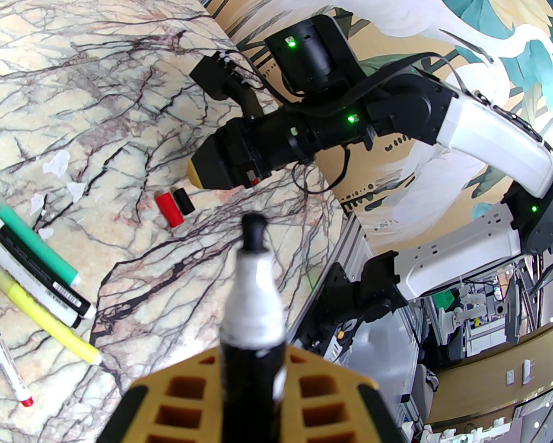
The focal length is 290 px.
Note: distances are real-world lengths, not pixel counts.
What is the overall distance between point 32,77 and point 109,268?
248 millimetres

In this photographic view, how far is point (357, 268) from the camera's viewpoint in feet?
1.977

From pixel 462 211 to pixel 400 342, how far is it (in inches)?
15.50

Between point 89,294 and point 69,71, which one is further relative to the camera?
point 69,71

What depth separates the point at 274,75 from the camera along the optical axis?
0.660 m

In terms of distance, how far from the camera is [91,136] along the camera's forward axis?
0.906ft

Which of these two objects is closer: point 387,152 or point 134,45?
point 134,45

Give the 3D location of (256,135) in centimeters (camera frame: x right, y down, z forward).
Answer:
(0.5, -7.5, 27.3)

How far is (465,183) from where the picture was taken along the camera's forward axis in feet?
1.756

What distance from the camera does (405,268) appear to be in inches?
13.87

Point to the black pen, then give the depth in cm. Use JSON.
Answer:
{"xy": [252, 281], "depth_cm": 5.2}

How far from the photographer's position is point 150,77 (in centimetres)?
37.4

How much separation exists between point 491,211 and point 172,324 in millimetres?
412

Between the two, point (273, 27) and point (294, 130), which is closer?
point (294, 130)

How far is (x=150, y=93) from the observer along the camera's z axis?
14.25 inches

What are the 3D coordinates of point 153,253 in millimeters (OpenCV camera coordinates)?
(-102, 43, 286)

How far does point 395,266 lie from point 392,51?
1.531ft

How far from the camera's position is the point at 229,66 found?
279 millimetres
